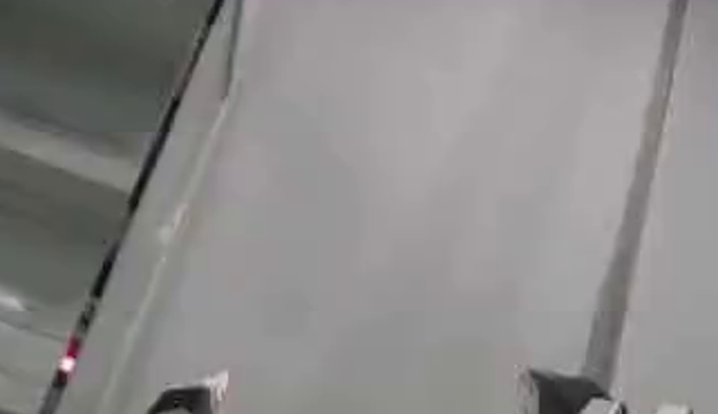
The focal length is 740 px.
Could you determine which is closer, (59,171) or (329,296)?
(59,171)

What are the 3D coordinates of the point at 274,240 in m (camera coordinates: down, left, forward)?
(0.077, 0.192, 1.679)

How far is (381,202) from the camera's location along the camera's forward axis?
5.821ft

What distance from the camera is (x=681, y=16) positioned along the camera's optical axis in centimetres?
208.1

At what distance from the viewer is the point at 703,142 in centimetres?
200.6

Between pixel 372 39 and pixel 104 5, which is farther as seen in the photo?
pixel 372 39

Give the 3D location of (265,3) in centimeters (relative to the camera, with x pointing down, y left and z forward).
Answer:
(-49.4, 22.9, 182.7)

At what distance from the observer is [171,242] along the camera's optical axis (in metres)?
1.597

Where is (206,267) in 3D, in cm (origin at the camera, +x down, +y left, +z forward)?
(13.3, 33.2, 161.8)

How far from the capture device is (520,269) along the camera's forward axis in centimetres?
182.4

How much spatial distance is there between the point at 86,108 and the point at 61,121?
0.056 metres

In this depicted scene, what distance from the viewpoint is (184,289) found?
5.215ft

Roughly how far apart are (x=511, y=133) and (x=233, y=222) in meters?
0.743

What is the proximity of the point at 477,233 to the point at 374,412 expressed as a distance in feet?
1.638

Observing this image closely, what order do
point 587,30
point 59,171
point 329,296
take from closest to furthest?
point 59,171
point 329,296
point 587,30

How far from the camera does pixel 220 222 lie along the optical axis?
165.1 centimetres

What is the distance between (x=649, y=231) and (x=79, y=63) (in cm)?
142.3

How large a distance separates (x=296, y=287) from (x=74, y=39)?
0.702 meters

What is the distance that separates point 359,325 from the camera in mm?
1687

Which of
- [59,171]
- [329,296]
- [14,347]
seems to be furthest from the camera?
[329,296]

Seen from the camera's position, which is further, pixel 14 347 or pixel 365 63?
pixel 365 63

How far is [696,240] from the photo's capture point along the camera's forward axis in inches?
76.13

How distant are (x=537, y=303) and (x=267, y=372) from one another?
686mm
